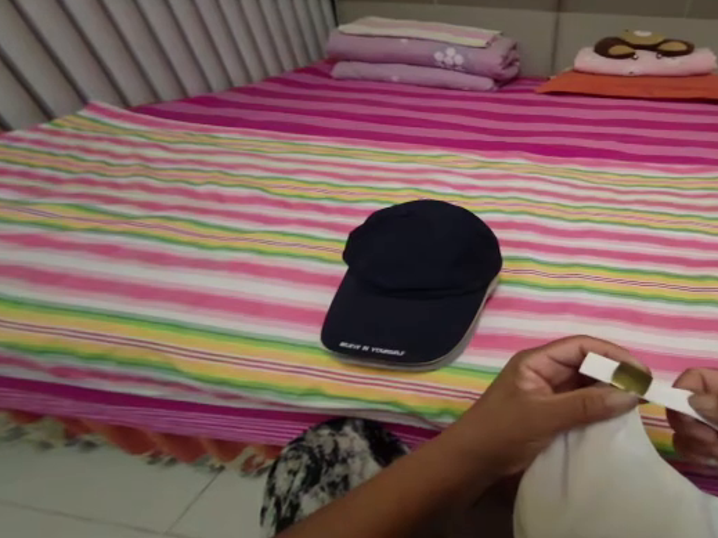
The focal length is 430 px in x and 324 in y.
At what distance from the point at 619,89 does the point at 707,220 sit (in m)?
1.077

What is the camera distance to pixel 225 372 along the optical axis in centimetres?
56.9

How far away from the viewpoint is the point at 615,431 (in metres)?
0.196

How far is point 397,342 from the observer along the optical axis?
47.7cm

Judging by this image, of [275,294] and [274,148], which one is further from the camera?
[274,148]

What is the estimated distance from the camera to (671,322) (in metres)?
0.418

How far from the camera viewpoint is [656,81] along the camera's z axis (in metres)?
1.203

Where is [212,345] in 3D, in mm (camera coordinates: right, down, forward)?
(-141, 106, 572)

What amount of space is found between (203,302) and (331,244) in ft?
0.589

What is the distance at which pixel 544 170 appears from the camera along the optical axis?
2.704ft

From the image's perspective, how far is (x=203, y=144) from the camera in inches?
46.03

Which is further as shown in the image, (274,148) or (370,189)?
(274,148)

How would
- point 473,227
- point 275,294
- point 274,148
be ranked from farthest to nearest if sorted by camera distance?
point 274,148 > point 275,294 > point 473,227

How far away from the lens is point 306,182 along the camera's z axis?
886 millimetres

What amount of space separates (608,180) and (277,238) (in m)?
0.612

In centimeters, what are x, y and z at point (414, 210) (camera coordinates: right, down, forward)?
(6.0, -8.5, 48.6)

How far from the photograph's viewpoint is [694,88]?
115.1 cm

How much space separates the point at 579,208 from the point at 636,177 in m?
0.231

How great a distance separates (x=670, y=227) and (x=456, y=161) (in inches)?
19.77

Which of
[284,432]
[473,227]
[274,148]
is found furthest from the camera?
[274,148]

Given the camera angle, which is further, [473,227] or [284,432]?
[284,432]

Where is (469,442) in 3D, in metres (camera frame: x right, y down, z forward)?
(0.057, 0.121, 0.231)

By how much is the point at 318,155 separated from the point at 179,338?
0.624m
